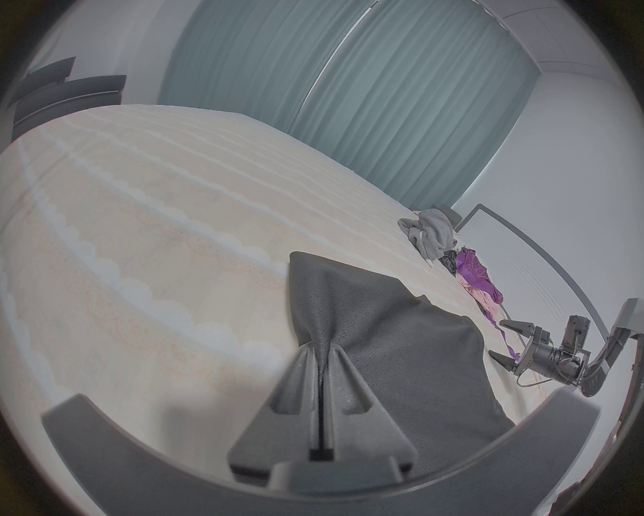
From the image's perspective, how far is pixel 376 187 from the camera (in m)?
1.063

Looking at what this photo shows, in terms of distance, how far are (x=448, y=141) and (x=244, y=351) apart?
1.909 m

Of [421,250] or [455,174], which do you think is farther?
[455,174]

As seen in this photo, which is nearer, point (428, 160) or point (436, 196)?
point (428, 160)

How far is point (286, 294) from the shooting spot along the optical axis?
132 millimetres

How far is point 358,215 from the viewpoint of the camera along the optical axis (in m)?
0.379

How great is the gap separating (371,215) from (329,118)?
1.268 metres

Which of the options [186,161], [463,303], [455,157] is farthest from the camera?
[455,157]

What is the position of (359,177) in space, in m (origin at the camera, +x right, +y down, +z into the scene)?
(0.241, -0.511, 1.027)

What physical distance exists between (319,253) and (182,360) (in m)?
0.158

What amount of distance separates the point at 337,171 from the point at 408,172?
1067 mm

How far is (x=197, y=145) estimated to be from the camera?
23.6 centimetres

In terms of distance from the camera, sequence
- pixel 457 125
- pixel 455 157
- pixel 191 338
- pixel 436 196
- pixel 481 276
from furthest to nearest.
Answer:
pixel 436 196, pixel 455 157, pixel 457 125, pixel 481 276, pixel 191 338

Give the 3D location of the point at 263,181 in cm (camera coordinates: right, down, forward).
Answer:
(-9.1, -12.0, 25.3)

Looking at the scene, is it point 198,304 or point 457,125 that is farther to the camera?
point 457,125

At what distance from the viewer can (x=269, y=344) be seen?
9.8 centimetres

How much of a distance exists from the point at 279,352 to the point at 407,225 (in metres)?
0.569

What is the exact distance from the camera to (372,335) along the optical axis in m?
0.129

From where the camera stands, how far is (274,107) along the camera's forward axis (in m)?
1.132

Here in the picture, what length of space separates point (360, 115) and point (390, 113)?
25.1 cm

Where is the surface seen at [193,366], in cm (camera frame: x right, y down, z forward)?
(-6.6, 5.5, 6.7)

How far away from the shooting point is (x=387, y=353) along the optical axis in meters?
0.125

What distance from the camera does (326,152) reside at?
1355mm
